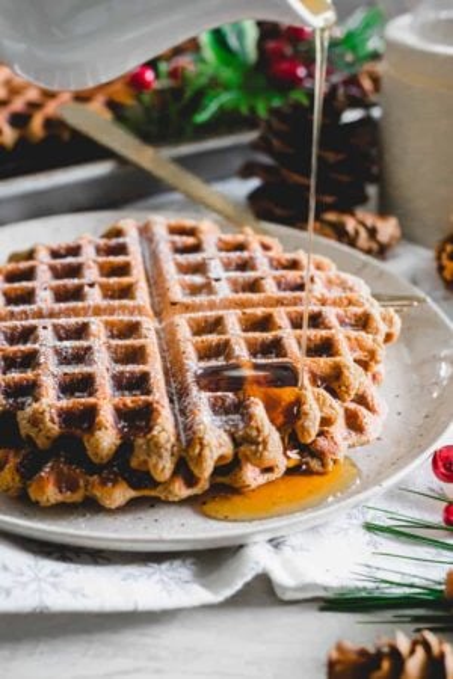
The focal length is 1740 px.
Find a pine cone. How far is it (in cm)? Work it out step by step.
Location: (332, 156)
Edges: (257, 215), (376, 83)
Span in pixels = sqrt((376 - 257)^2 + (215 - 83)^2) = 178 px
Real span ≈ 8.5 cm
Depth = focal length * real span / span in pixels = 1740 * 8.5 / 178 = 83.1 cm
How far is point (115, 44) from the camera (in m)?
0.664
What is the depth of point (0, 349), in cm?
66.3
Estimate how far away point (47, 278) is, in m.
0.714
